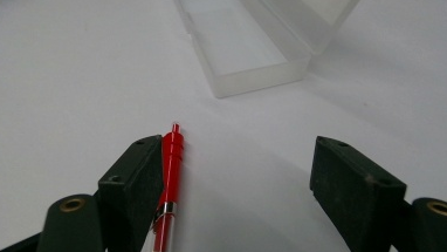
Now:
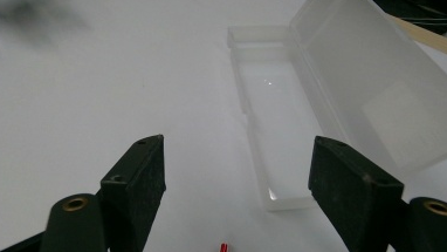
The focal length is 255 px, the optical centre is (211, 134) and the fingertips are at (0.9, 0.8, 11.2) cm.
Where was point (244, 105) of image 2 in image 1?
[189, 28]
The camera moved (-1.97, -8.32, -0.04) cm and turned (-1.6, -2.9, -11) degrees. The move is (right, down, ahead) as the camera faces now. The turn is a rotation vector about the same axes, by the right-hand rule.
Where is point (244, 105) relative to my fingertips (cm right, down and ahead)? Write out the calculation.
In image 1: (189, 28)
Lens distortion: small
Corrected for the turn = (189, 28) rotated by (1.6, 2.9, 11) degrees = (223, 19)
Disparity in y = 19 - 105 = -86 px
Pixels from centre = 19 - 134 = -115 px
Depth = (focal length * move down - pixels from centre * move ahead) / disparity = (255 * (-8.32) - (-115) * (-0.04)) / (-86) = (-2121.6 - 4.6) / (-86) = -2126.2 / (-86) = 24.7 cm
Right of the camera = (x - centre x) * depth / focal length = (244 - 211) * 24.7 / 255 = 3.2 cm
Down from the camera = (y - centre y) * depth / focal length = (105 - 134) * 24.7 / 255 = -2.8 cm
From the fingertips = (right, down, depth) - fingertips = (3.2, -2.8, 24.7) - (0.9, 0.8, 11.2) = (2.3, -3.6, 13.5) cm
Would the fingertips close on that exact spot? no
